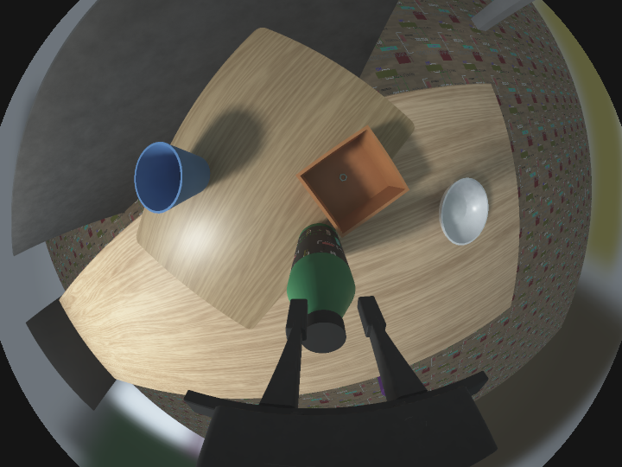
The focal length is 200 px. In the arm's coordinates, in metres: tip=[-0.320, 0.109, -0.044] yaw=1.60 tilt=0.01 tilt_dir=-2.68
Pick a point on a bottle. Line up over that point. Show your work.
Bottle: at (321, 286)
Spot straight below the gripper: (329, 280)
Error right in the image ≈ -0.006 m
Error up in the image ≈ -0.002 m
Image right, in the arm's axes = (cos(yaw), sin(yaw)) = (cos(1.60), sin(1.60)) = (-0.029, 1.000)
Image up, in the arm's axes = (-sin(yaw), cos(yaw)) = (-1.000, -0.029)
Move = error right × image right + error up × image up = -0.006 × (-0.029, 1.000) + (-0.002) × (-1.000, -0.029) = (0.002, -0.006) m
Target = tip + move = (-0.320, 0.109) + (0.002, -0.006) = (-0.318, 0.103) m
Length of the move = √(0.002² + (-0.006)²) = 0.006 m
Lined up before moving (within 0.02 m)? 0.006 < 0.02, so yes
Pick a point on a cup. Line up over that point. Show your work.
Cup: at (166, 176)
Spot straight below the gripper: (329, 280)
Error right in the image ≈ -0.230 m
Error up in the image ≈ 0.096 m
Image right, in the arm's axes = (cos(yaw), sin(yaw)) = (cos(1.60), sin(1.60)) = (-0.029, 1.000)
Image up, in the arm's axes = (-sin(yaw), cos(yaw)) = (-1.000, -0.029)
Move = error right × image right + error up × image up = -0.230 × (-0.029, 1.000) + 0.096 × (-1.000, -0.029) = (-0.089, -0.233) m
Target = tip + move = (-0.320, 0.109) + (-0.089, -0.233) = (-0.409, -0.124) m
Length of the move = √((-0.089)² + (-0.233)²) = 0.249 m
Lined up before moving (within 0.02 m)? 0.249 ≥ 0.02, so no
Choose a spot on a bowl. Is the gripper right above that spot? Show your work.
Bowl: at (463, 211)
Spot straight below the gripper: (329, 280)
Error right in the image ≈ 0.245 m
Error up in the image ≈ 0.029 m
Image right, in the arm's axes = (cos(yaw), sin(yaw)) = (cos(1.60), sin(1.60)) = (-0.029, 1.000)
Image up, in the arm's axes = (-sin(yaw), cos(yaw)) = (-1.000, -0.029)
Move = error right × image right + error up × image up = 0.245 × (-0.029, 1.000) + 0.029 × (-1.000, -0.029) = (-0.036, 0.244) m
Target = tip + move = (-0.320, 0.109) + (-0.036, 0.244) = (-0.356, 0.353) m
Length of the move = √((-0.036)² + 0.244²) = 0.247 m
Lined up (within 0.02 m)? 0.247 ≥ 0.02, so no
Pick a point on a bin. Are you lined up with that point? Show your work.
Bin: at (360, 184)
Spot straight below the gripper: (329, 280)
Error right in the image ≈ 0.055 m
Error up in the image ≈ 0.064 m
Image right, in the arm's axes = (cos(yaw), sin(yaw)) = (cos(1.60), sin(1.60)) = (-0.029, 1.000)
Image up, in the arm's axes = (-sin(yaw), cos(yaw)) = (-1.000, -0.029)
Move = error right × image right + error up × image up = 0.055 × (-0.029, 1.000) + 0.064 × (-1.000, -0.029) = (-0.066, 0.053) m
Target = tip + move = (-0.320, 0.109) + (-0.066, 0.053) = (-0.386, 0.162) m
Length of the move = √((-0.066)² + 0.053²) = 0.085 m
Lined up (within 0.02 m)? 0.085 ≥ 0.02, so no
